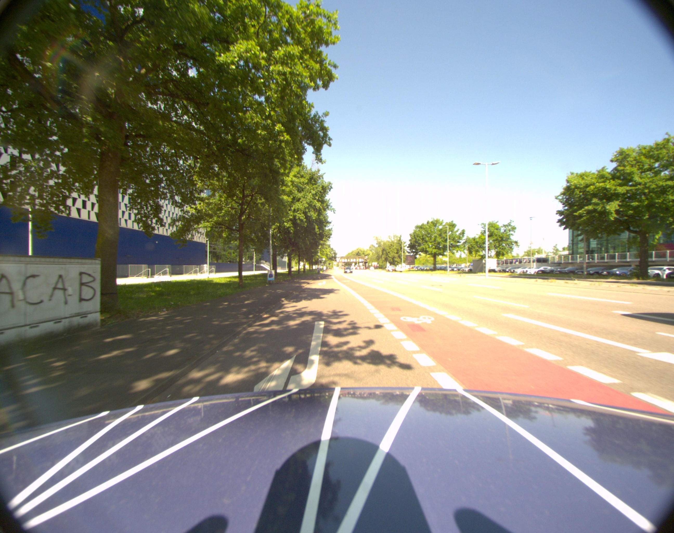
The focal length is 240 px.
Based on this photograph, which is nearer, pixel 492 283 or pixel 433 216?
pixel 492 283

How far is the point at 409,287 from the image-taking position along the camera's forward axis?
17.3m

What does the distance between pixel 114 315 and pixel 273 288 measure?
11.4 m

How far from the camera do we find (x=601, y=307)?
8.21 metres

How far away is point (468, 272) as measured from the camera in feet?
148

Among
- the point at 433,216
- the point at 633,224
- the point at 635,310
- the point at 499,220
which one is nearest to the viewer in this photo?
the point at 635,310

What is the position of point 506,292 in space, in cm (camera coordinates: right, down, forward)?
(920, 125, 1291)

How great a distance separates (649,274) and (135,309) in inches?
1513

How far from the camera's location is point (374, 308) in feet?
30.4

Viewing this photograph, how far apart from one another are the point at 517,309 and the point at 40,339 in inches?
487

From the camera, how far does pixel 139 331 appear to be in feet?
19.1

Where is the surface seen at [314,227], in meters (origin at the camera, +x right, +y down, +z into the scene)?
(-2.47, -4.34, 24.76)

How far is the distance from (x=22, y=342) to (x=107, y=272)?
8.31 ft

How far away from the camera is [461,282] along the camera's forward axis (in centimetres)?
1946

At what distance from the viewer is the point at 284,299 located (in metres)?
11.7

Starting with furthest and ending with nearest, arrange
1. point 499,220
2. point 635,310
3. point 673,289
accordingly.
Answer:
1. point 499,220
2. point 635,310
3. point 673,289

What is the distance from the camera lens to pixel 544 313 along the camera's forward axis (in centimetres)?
741

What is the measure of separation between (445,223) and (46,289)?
64.2 metres

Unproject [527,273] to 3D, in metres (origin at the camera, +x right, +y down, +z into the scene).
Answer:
(26.37, 0.67, 33.03)

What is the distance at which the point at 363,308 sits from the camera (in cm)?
925

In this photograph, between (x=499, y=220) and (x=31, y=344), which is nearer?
(x=31, y=344)

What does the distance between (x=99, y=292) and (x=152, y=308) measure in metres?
2.60

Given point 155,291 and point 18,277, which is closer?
point 18,277
